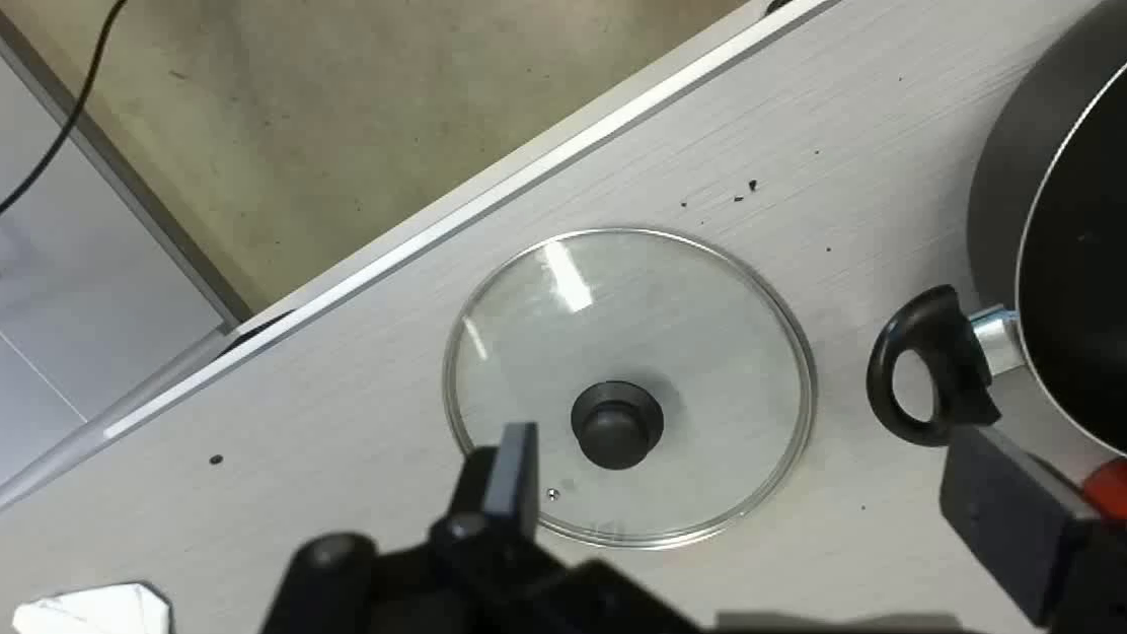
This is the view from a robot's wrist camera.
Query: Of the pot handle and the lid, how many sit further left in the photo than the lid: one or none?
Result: None.
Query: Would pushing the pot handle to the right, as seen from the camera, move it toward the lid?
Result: No.
